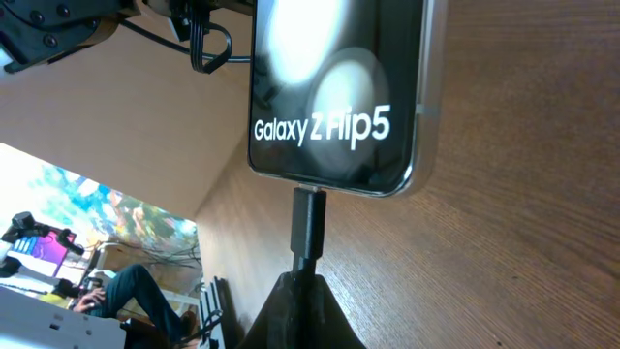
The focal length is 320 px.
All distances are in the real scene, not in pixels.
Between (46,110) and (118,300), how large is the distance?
123.6 cm

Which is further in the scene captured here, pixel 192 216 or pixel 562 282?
pixel 192 216

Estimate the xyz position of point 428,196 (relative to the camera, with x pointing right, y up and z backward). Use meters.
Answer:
(0.119, -0.022, -0.308)

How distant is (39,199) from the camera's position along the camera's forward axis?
2096mm

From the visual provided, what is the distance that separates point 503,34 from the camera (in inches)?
12.78

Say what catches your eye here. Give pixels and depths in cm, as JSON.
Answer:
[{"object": "thin black charger plug", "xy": [308, 222], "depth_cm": 9.2}]

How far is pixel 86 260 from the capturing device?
2165 millimetres

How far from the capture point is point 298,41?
0.289 ft

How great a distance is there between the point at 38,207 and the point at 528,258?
2740 millimetres

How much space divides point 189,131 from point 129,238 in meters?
2.013

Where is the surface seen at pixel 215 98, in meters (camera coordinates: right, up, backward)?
(-0.230, 0.188, -0.788)

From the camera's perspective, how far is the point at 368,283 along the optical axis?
0.318 meters

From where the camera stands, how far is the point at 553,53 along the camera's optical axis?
272 millimetres

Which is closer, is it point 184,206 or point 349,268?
point 349,268

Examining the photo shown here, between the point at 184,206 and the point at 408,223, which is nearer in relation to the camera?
the point at 408,223

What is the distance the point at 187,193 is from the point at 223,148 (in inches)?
6.21

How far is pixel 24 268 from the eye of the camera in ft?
6.162

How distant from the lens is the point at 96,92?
2.290 feet
